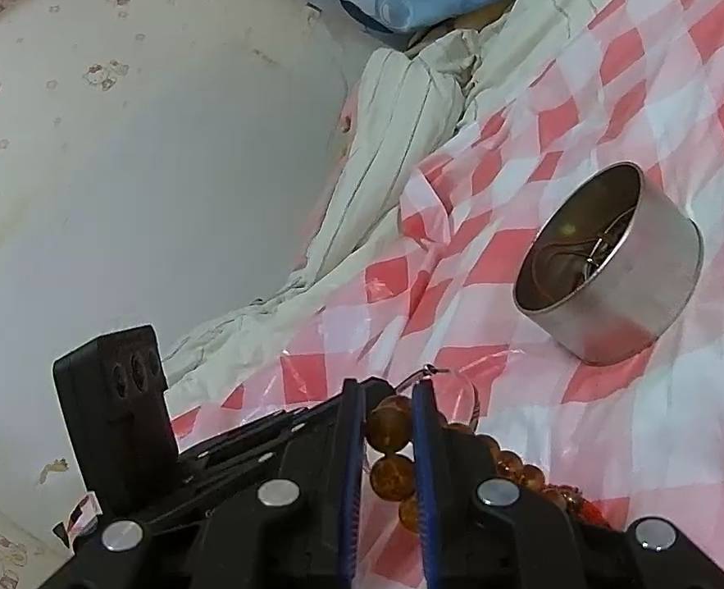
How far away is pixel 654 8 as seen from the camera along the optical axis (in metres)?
0.365

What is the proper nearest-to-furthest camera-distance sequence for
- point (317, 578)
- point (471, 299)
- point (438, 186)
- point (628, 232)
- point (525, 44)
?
point (317, 578) < point (628, 232) < point (471, 299) < point (438, 186) < point (525, 44)

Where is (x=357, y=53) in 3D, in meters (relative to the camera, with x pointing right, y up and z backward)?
(-0.016, 0.618, -1.198)

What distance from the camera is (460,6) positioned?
2.990 ft

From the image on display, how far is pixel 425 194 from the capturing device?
601mm

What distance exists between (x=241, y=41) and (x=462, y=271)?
4.096ft

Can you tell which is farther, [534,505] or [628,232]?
[628,232]

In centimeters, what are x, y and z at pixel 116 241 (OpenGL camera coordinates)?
(-53.6, 11.1, -100.7)

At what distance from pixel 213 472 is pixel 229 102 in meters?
1.227

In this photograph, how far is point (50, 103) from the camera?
3.389ft

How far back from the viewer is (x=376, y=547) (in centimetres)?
29.2

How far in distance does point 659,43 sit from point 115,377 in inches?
18.07

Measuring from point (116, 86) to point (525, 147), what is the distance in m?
1.099

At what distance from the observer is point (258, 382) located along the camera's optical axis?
58.9 cm

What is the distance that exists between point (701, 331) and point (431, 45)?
3.079ft

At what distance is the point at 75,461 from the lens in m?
0.801

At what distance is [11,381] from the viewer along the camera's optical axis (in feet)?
2.629

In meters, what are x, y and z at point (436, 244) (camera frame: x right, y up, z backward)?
(0.082, 0.055, -0.549)

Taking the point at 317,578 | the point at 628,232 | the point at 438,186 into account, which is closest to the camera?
the point at 317,578

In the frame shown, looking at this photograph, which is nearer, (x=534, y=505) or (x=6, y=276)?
(x=534, y=505)

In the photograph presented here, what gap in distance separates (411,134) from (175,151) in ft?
2.081

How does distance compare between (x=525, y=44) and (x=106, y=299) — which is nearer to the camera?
(x=525, y=44)

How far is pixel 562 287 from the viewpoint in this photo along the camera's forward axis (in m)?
0.284
